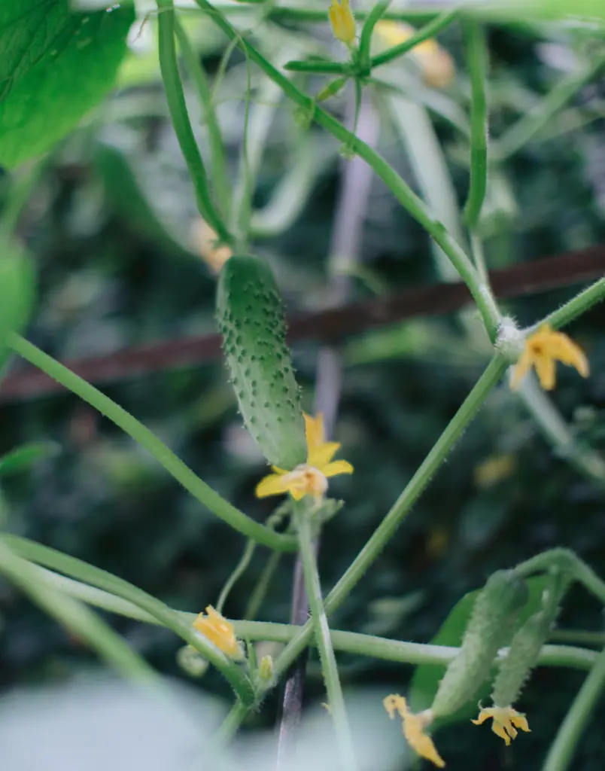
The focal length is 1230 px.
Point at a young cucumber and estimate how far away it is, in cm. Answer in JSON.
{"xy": [259, 359], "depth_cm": 37.9}
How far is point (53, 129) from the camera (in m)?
0.438
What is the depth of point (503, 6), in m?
0.366
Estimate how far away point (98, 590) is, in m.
0.393
